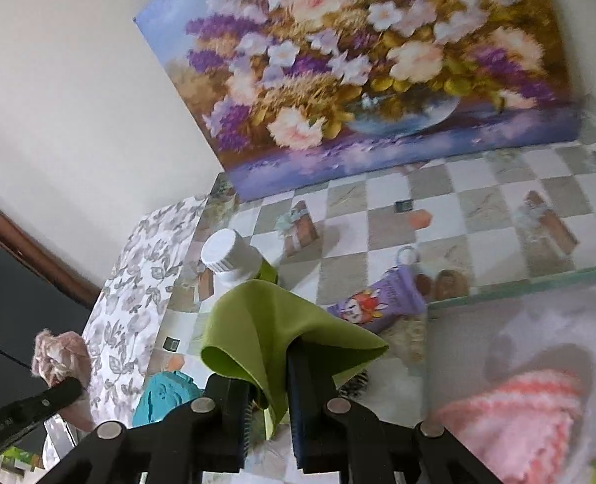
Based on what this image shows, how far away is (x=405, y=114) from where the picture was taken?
14.92 inches

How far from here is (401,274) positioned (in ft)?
1.01

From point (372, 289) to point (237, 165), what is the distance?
0.32 meters

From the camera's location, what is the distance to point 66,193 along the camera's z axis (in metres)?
0.76

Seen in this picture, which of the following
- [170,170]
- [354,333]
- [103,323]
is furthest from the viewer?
[170,170]

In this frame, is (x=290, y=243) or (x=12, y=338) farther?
(x=12, y=338)

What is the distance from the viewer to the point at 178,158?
614mm

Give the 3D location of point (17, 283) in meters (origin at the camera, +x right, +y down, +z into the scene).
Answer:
(-1.257, 0.162, 0.937)

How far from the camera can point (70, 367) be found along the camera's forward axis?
17.0 cm

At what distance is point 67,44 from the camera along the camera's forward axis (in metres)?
0.39

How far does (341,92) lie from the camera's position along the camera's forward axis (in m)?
0.38

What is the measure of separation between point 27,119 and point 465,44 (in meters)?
0.97

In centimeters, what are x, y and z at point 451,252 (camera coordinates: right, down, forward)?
(17.1, 0.8, 30.9)

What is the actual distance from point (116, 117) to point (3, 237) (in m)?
1.05

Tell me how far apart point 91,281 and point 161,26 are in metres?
1.34

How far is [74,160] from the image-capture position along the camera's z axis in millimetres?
646

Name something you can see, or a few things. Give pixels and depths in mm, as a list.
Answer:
- purple cartoon pouch (380, 303): 291 mm
- white-capped green jar (236, 258): 322 mm
- grey-flowered bedspread (145, 274): 565 mm
- checkered tablecloth (483, 209): 319 mm
- lime-green cloth (275, 333): 106 mm
- flower painting (365, 45): 332 mm

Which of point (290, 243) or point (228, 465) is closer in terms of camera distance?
point (228, 465)
